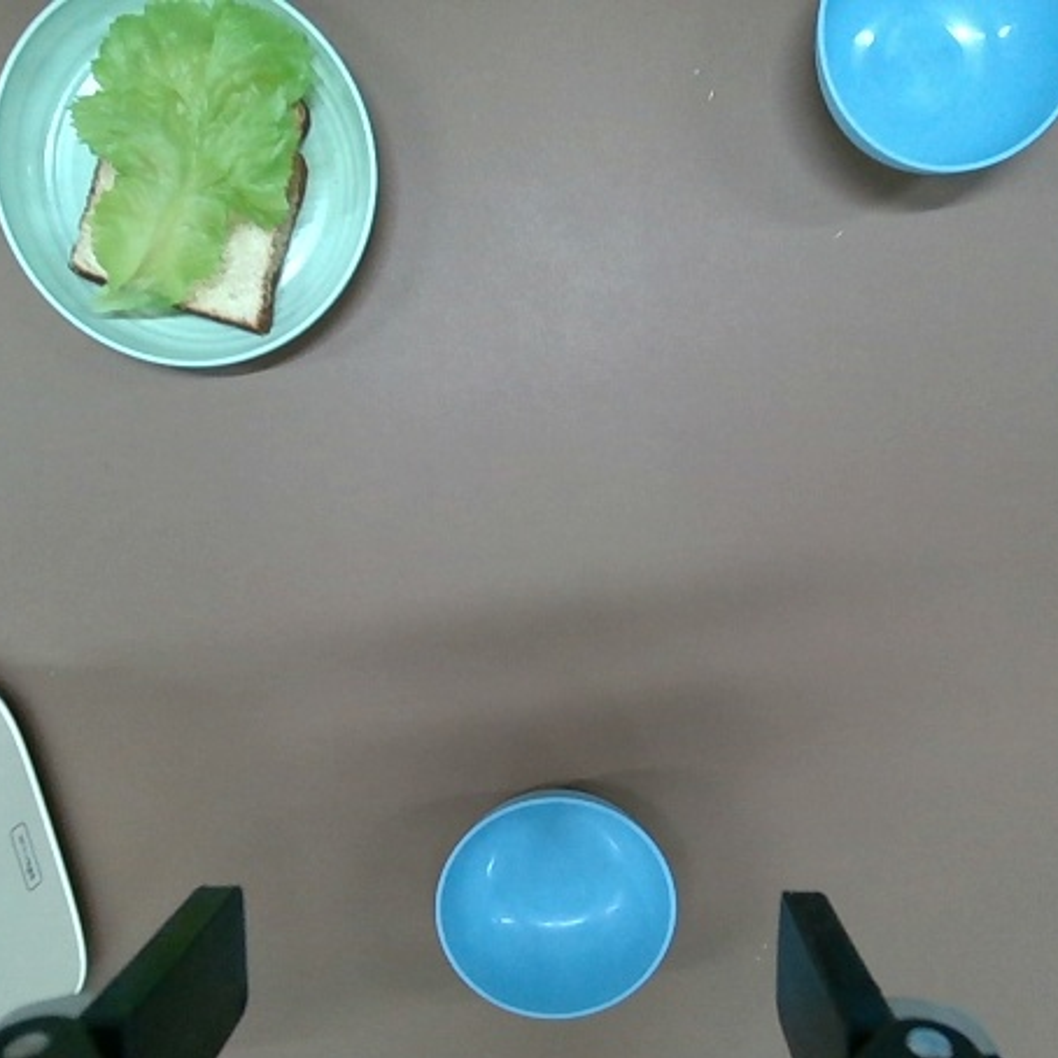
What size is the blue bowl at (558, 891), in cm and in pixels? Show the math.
True span ~ 12.9 cm
Edge pixels: (475, 989), (638, 826)
Span in the image = sqrt((638 - 475)**2 + (989 - 826)**2) = 231 px
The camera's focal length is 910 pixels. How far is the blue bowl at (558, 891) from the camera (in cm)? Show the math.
Distance = focal length * true span / span in the image = 910 * 12.9 / 231 = 50.8 cm
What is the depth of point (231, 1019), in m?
0.146
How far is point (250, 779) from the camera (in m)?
0.539
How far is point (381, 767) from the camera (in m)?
0.539
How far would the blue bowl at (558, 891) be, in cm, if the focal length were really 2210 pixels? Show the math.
Distance = focal length * true span / span in the image = 2210 * 12.9 / 231 = 123.4 cm
